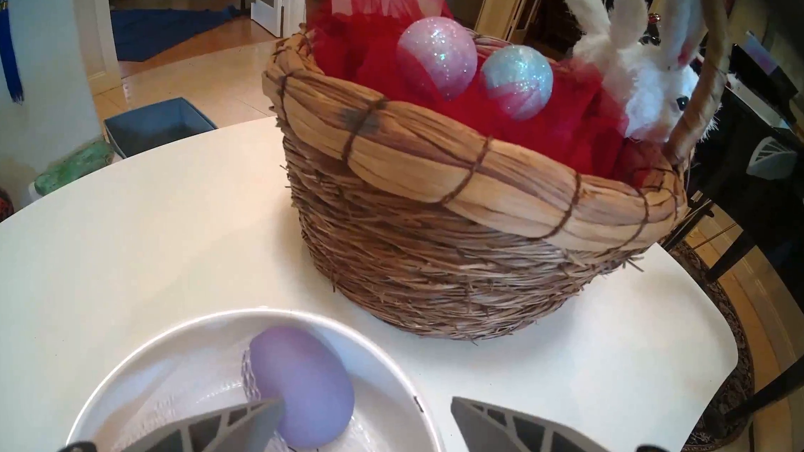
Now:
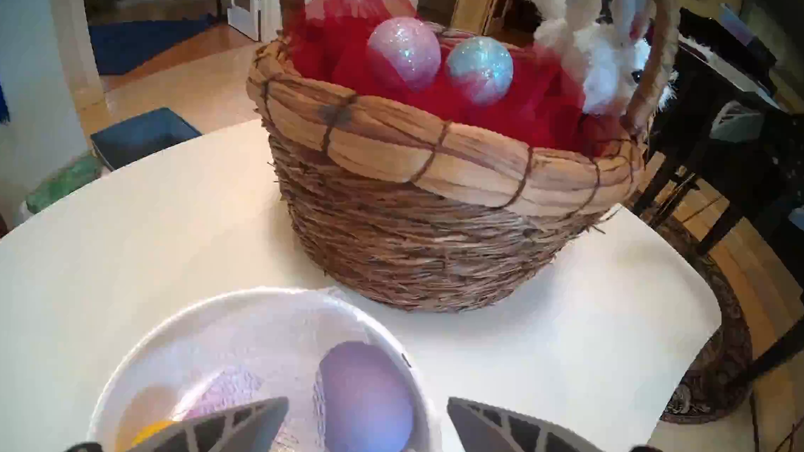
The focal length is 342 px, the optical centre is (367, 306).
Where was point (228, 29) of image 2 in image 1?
[250, 23]
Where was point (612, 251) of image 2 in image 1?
[634, 282]
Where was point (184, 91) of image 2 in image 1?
[201, 82]
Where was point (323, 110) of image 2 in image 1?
[346, 114]
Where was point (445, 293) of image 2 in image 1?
[463, 321]
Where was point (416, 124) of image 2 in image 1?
[451, 137]
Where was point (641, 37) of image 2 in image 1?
[689, 63]
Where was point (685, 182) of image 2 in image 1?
[700, 208]
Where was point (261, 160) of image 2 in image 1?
[274, 162]
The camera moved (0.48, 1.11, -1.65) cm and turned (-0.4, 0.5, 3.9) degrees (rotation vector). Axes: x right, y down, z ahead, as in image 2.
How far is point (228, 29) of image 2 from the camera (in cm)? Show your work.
In image 1: (250, 23)
Lens distortion: too large to triangulate
Depth by eye ~ 294.5 cm
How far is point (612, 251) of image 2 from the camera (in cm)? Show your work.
In image 1: (634, 282)
Lens distortion: too large to triangulate
Depth by eye ~ 30.7 cm
